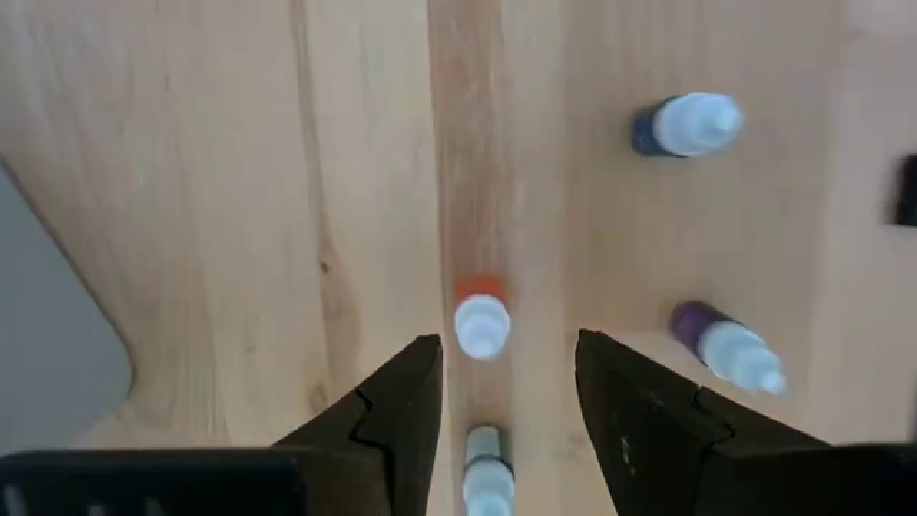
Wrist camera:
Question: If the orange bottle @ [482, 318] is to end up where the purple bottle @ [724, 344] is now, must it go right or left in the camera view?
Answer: Right.

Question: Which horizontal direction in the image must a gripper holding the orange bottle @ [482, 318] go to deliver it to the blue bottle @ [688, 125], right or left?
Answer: Right.

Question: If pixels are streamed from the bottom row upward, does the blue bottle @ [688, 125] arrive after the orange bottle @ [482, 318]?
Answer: Yes.

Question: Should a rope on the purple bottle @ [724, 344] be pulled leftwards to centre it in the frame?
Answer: Yes.

